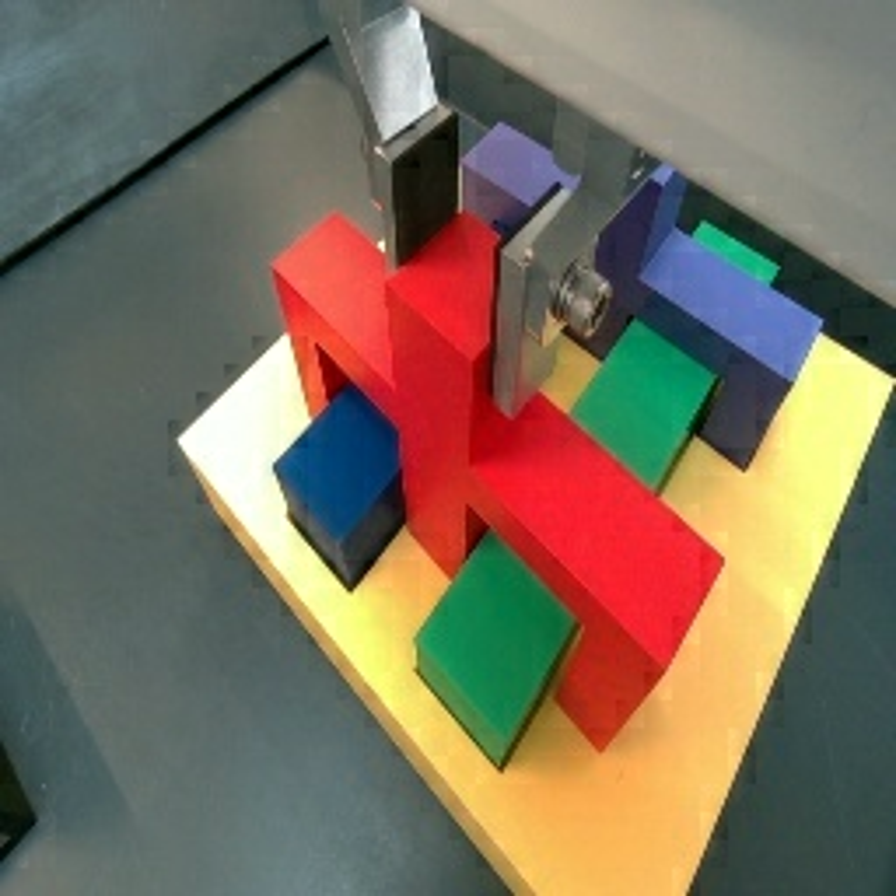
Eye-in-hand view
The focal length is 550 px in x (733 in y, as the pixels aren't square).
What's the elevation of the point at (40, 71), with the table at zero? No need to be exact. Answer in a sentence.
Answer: Relative to the table, the height of the point at (40, 71) is 5 centimetres.
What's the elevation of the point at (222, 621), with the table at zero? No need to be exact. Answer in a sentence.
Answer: The point at (222, 621) is 0 centimetres above the table.
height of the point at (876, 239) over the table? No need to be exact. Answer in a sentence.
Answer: Relative to the table, the height of the point at (876, 239) is 21 centimetres.
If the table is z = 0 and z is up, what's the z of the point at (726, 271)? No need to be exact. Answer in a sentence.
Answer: The point at (726, 271) is 10 centimetres above the table.
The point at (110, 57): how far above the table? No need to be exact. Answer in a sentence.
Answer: Relative to the table, the height of the point at (110, 57) is 5 centimetres.
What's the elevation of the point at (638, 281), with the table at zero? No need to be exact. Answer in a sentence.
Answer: Relative to the table, the height of the point at (638, 281) is 9 centimetres.
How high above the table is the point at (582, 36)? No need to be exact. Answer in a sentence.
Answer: Relative to the table, the height of the point at (582, 36) is 21 centimetres.
